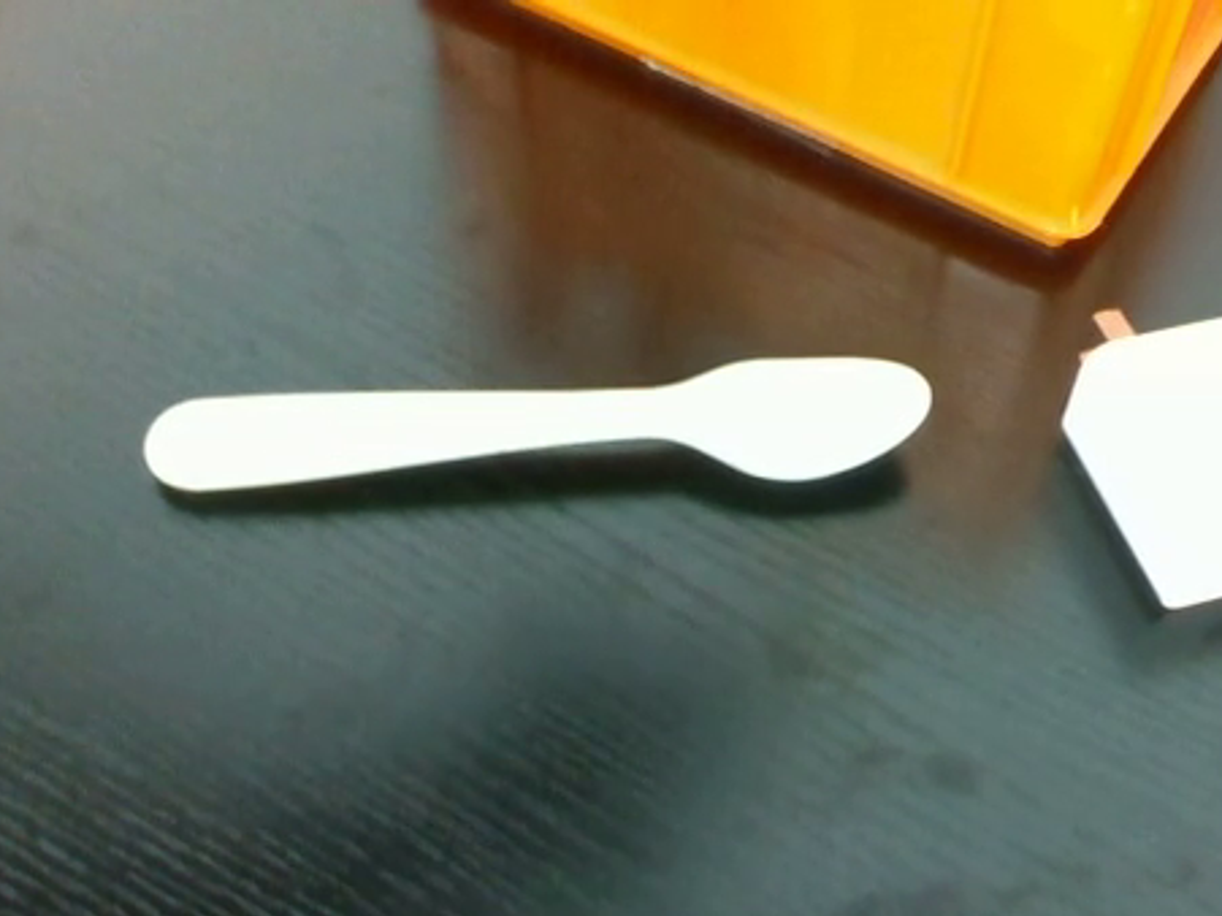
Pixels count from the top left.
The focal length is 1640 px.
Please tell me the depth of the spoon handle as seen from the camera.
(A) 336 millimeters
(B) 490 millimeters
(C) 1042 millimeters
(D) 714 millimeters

(A)

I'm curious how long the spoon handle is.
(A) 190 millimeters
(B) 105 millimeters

(B)

